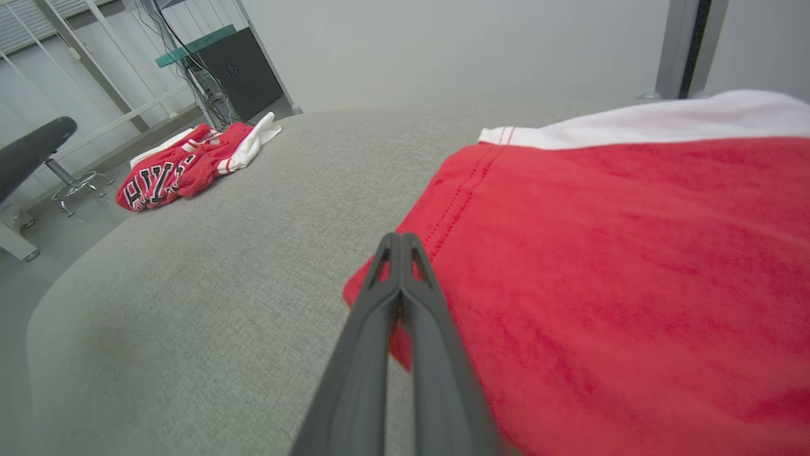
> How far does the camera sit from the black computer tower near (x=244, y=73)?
1817 mm or so.
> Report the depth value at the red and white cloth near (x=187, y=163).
About 382 mm from the camera.
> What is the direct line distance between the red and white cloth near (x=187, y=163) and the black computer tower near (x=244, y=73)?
Around 1780 mm.
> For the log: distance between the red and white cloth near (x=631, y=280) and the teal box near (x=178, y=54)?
Looks like 2160 mm.
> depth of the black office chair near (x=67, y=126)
2051 mm from the camera.
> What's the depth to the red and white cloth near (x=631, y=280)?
Roughly 86 mm from the viewpoint.
